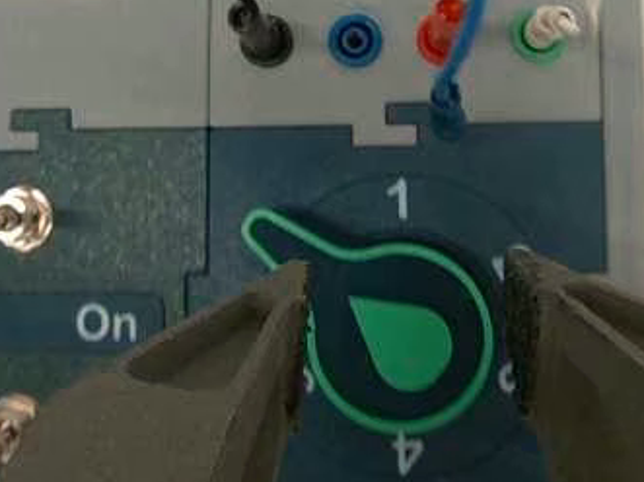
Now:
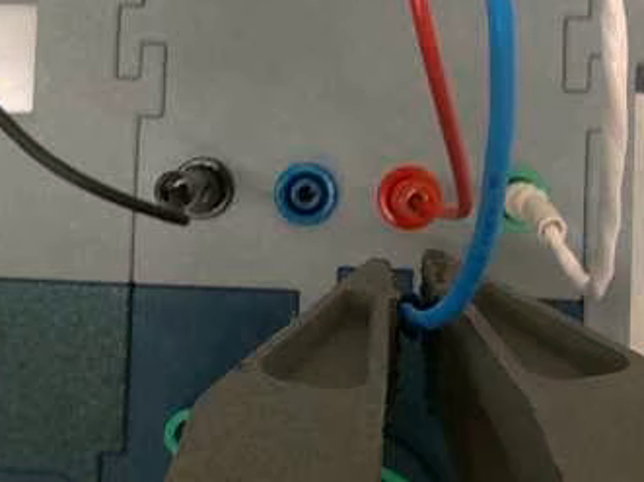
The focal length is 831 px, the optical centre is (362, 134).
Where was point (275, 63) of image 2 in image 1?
out of view
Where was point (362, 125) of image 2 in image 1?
out of view
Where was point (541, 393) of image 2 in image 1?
on the gripper
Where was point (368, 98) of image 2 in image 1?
out of view
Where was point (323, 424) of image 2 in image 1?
on the gripper
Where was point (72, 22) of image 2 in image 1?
out of view
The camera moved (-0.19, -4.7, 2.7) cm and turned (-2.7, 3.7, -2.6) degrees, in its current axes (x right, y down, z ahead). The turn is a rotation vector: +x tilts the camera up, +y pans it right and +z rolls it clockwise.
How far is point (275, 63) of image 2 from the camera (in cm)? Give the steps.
In image 1: out of view, so can't triangulate
Depth by eye ≈ 18.5 cm
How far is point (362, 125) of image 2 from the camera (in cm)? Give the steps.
In image 1: out of view, so can't triangulate
Depth by eye ≈ 18.4 cm
